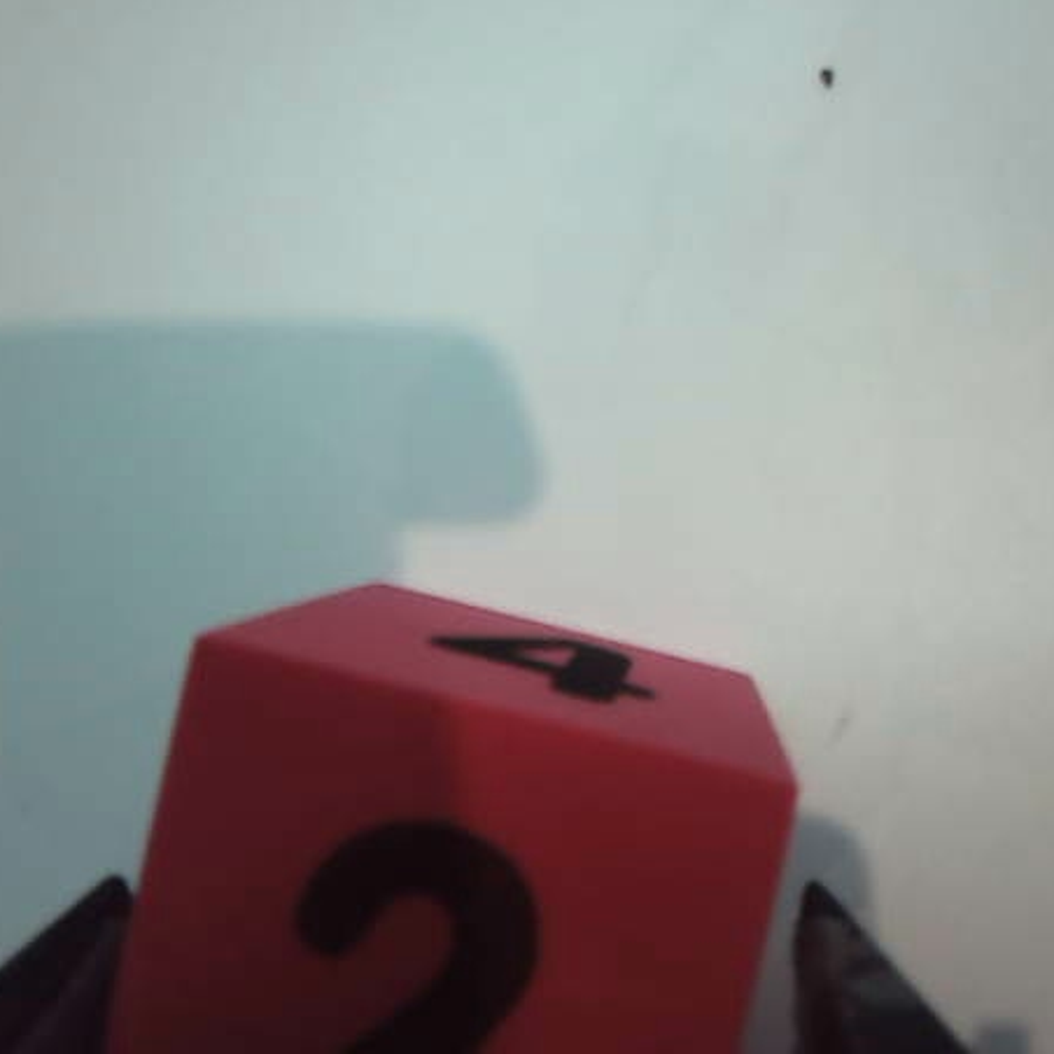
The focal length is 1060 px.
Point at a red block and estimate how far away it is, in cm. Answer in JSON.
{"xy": [453, 826], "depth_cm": 8.4}
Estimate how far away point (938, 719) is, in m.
0.130
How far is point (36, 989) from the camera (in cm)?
8.0
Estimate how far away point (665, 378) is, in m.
0.134
